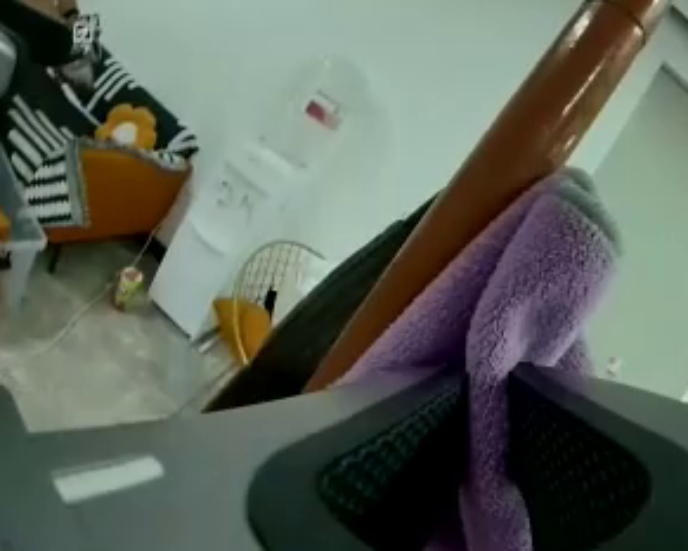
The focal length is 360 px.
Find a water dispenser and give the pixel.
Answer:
(249, 202)

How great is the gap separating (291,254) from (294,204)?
0.49m

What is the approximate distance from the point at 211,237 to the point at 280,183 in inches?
13.75

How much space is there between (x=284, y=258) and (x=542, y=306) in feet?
3.58

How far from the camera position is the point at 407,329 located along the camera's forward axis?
11.8 cm

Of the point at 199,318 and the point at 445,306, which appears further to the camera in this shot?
the point at 199,318

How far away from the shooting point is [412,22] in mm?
1362

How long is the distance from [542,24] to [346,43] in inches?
37.14

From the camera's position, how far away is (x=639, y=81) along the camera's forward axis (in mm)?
1135

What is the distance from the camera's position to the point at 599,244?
0.08 m

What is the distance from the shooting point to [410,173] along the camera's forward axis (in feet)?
4.99

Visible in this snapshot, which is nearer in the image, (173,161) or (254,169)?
(254,169)

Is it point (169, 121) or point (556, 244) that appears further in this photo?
point (169, 121)

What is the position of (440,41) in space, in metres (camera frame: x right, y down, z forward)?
(0.366, -1.043, 1.351)

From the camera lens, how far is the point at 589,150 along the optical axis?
1.29 m

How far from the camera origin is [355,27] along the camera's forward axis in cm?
142.9

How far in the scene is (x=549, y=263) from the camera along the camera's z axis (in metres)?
0.09

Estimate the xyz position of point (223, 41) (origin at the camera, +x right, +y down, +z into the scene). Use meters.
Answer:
(-0.666, -1.067, 1.593)
